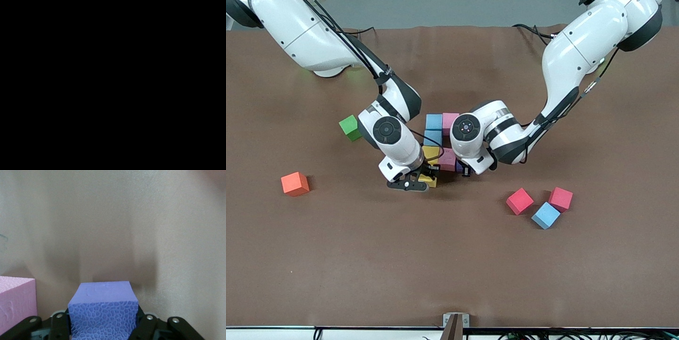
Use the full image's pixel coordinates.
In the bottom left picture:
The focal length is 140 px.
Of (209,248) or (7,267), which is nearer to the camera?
(209,248)

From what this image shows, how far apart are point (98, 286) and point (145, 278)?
58mm

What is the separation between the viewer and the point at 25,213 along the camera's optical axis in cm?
18.2

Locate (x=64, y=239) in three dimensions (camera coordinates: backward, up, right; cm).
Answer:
(-17.8, 2.2, -6.5)

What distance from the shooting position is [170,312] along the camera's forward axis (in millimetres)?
169

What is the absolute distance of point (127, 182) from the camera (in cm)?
15.8

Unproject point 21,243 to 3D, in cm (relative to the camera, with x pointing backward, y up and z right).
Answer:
(-18.8, 1.8, -12.9)

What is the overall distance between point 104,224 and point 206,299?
5.94 inches

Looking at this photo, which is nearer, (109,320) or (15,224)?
(109,320)

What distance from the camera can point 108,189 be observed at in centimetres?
16.2

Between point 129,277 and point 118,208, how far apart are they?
85 mm

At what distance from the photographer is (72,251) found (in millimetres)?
178

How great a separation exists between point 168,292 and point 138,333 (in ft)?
0.309

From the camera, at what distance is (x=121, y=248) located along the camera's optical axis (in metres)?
0.168

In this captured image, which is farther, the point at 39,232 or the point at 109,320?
the point at 39,232

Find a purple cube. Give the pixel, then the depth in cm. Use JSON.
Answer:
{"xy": [102, 309], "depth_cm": 11.5}

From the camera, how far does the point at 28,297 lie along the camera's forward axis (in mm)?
180

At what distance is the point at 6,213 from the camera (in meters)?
0.186
